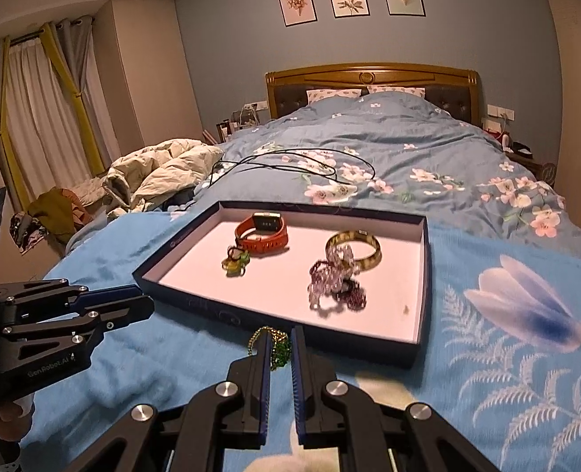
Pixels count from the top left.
**Question:** Which is at less depth: the spot at 138,377 or the spot at 504,279?
**Answer:** I'd say the spot at 138,377.

**Question:** Which is at less depth: the spot at 295,173 or the spot at 379,250?
**Answer:** I'd say the spot at 379,250.

**Question:** Which is at less depth: the spot at 315,271 or the spot at 255,389?
**Answer:** I'd say the spot at 255,389.

